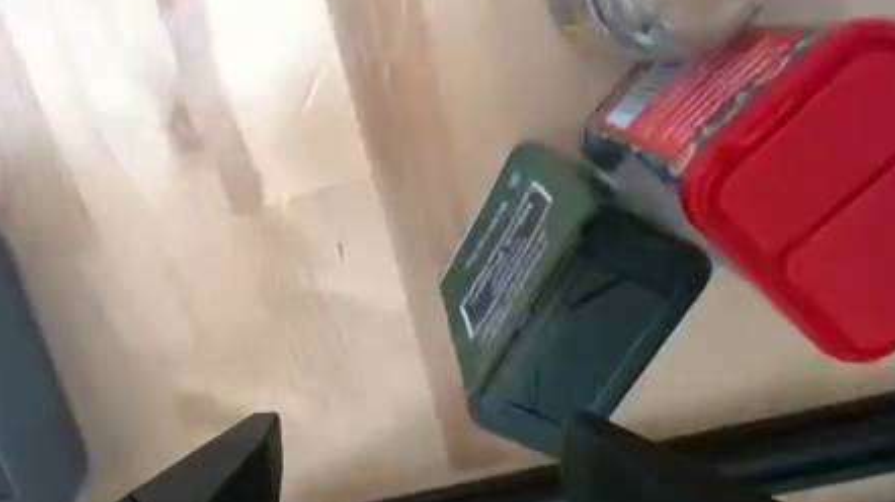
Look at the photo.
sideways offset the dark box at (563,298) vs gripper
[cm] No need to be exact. Right 3 centimeters
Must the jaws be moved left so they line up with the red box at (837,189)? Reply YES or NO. NO
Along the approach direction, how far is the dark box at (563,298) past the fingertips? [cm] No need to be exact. Roughly 4 centimeters
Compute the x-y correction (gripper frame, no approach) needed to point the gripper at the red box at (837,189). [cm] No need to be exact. Right 8 centimeters, up 4 centimeters
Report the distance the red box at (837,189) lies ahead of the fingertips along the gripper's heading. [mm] Roughly 31 millimeters
